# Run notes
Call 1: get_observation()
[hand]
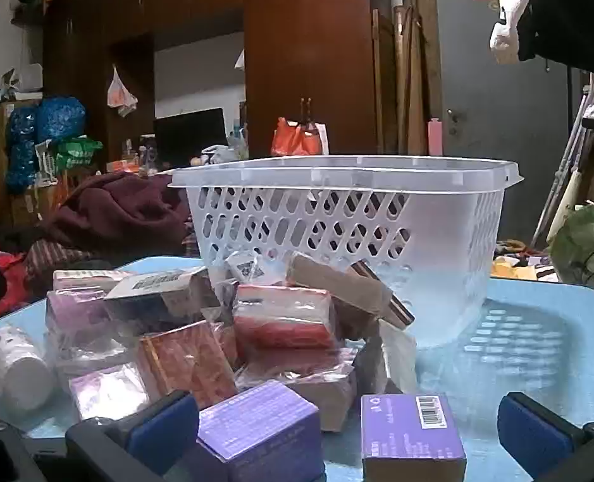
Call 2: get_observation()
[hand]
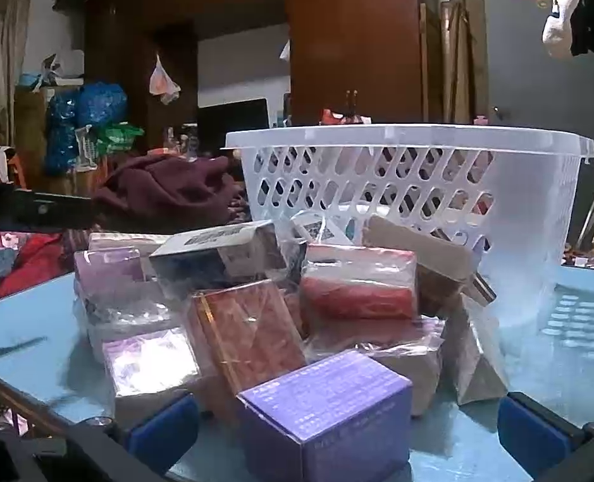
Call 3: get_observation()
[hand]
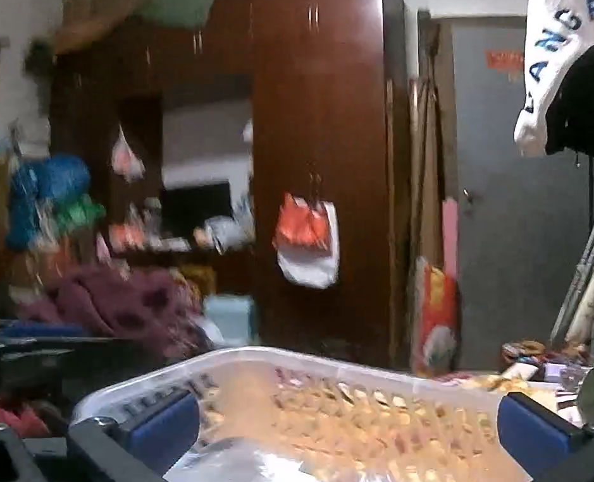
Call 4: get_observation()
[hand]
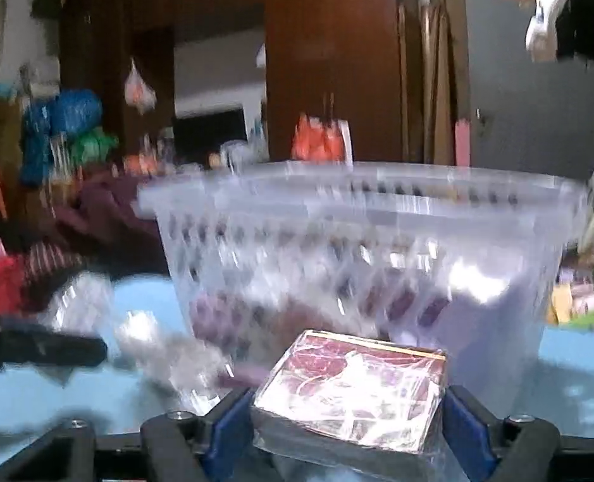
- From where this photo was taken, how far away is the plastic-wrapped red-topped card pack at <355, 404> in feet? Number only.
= 0.4
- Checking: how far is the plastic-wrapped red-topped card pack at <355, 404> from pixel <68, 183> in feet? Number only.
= 10.6
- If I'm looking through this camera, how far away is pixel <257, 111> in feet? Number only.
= 10.2
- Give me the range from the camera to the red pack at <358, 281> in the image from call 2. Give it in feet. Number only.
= 0.7
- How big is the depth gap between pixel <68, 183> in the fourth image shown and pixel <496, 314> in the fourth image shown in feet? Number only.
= 8.9
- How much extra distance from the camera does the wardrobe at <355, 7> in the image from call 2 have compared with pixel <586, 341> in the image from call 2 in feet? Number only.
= 7.1
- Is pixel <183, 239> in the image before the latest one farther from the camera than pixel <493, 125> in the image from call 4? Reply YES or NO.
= YES
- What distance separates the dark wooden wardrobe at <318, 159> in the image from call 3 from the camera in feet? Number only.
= 8.2
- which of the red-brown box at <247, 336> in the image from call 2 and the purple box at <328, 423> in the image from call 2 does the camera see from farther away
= red-brown box
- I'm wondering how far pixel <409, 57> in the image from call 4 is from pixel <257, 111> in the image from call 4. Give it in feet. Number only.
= 3.8
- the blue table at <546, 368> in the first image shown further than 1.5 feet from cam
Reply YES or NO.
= NO
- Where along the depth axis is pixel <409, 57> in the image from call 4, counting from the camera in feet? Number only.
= 7.7
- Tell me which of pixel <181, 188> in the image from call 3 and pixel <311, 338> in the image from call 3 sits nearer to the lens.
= pixel <311, 338> in the image from call 3
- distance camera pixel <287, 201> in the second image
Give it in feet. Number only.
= 1.2
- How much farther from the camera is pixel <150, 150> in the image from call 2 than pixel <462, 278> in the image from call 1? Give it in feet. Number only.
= 9.7
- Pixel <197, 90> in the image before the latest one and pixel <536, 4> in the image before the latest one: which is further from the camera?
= pixel <197, 90> in the image before the latest one
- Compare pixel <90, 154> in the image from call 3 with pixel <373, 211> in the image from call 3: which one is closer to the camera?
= pixel <373, 211> in the image from call 3
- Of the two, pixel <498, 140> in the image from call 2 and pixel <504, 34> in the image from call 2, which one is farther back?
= pixel <504, 34> in the image from call 2
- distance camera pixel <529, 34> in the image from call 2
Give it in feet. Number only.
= 7.5
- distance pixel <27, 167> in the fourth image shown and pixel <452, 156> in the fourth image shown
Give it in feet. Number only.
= 9.7
